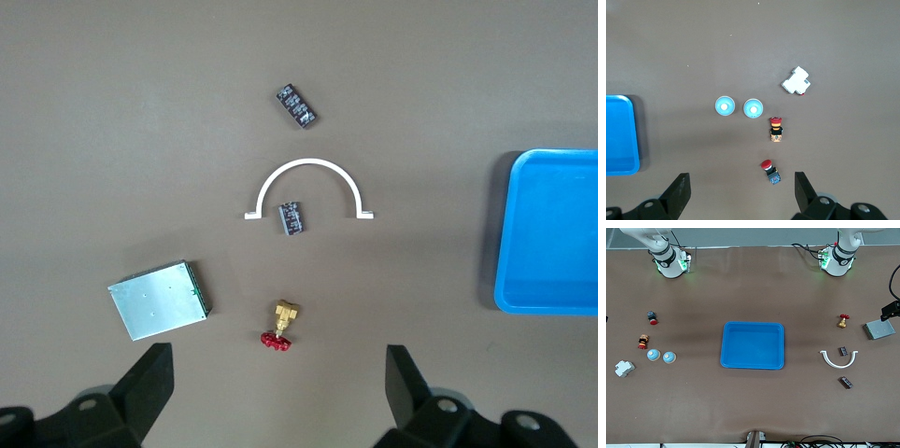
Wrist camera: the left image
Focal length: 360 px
What's the camera depth reading for pixel (54, 142)? Report lengths in millimeters. Leave out the unit.
554
Taking 1000 mm as the threshold, is the tray near (551, 303) beyond it from the camera? Answer yes or no.
No
Estimate the real-world distance between pixel (216, 291) and the tray near (551, 303). Report lengths in millimeters. Leave out the unit.
553
pixel (216, 291) further than 500 mm from cam
Answer yes or no.
Yes
Camera distance of pixel (104, 240)? Report lengths in millimeters. Leave out the unit.
585
